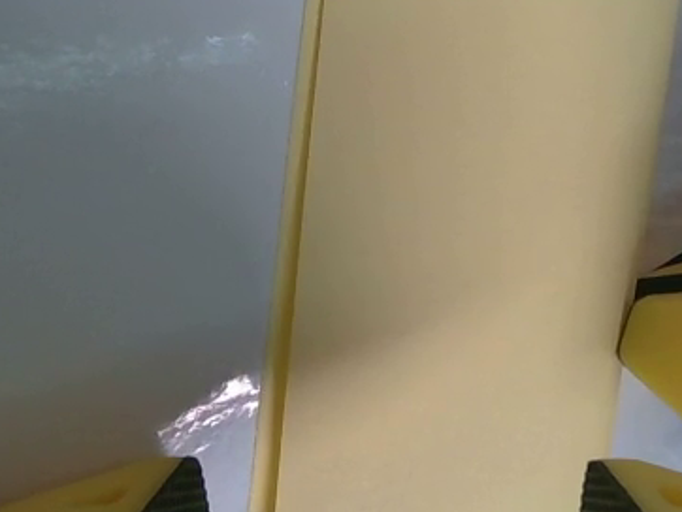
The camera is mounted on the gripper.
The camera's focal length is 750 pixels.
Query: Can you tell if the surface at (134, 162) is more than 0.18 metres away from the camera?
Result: no
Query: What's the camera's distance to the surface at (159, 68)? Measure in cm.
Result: Its depth is about 8.5 centimetres.
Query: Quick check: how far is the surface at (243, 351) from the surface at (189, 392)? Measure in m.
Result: Around 0.009 metres.
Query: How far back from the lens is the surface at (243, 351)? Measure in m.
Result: Maybe 0.101 metres.
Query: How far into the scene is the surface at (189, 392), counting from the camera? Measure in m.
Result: I'd estimate 0.097 metres.
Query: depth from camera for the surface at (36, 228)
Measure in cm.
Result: About 8.0 centimetres.
